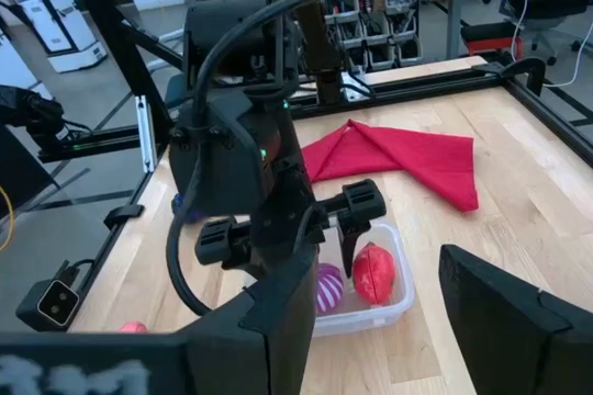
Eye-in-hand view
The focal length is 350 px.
claw tip to the purple-and-white striped ball distance (centimetres): 27.5
claw tip to the red fruit at (372, 264) distance (centimetres): 27.5
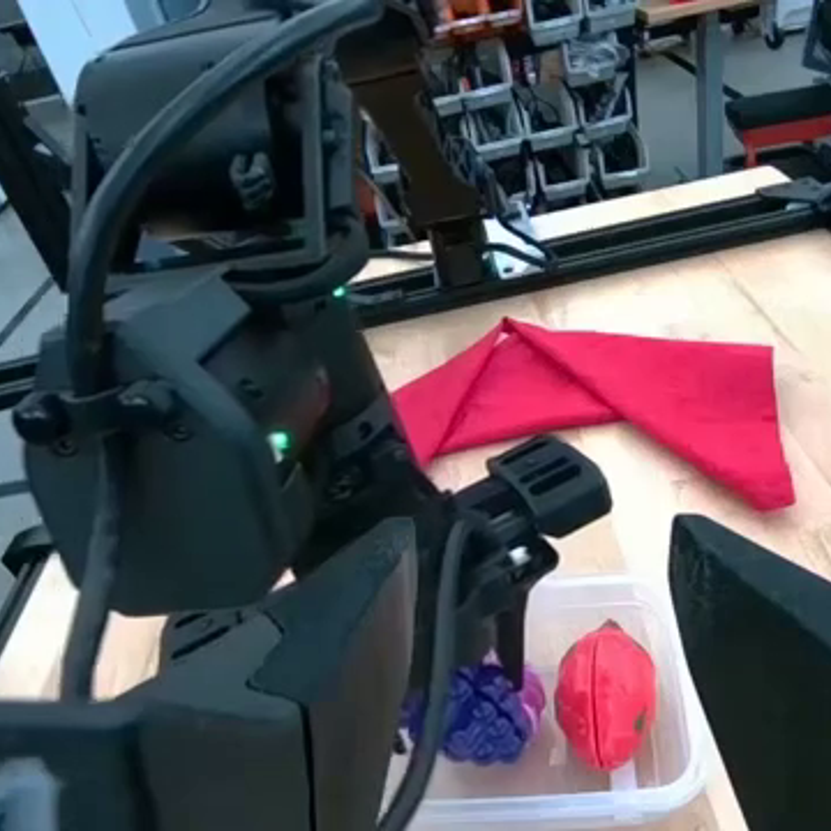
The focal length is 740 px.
claw tip to the red fruit distance (centimetres): 26.6
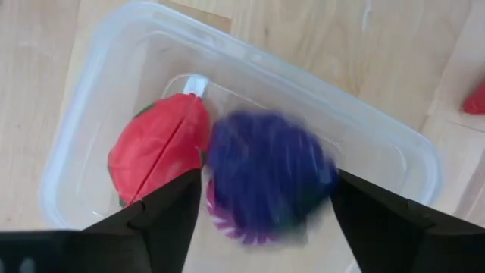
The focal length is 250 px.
claw tip to the red fruit at (164, 137) distance (centimetres): 5.4
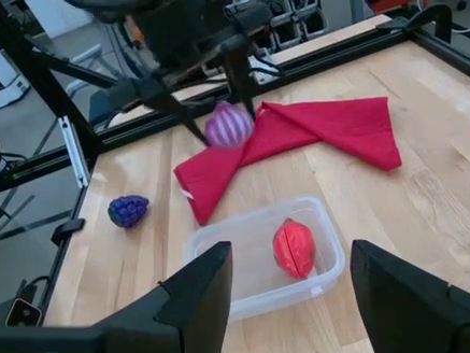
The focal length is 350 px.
claw tip to the purple-and-white striped ball distance (centimetres): 25.9
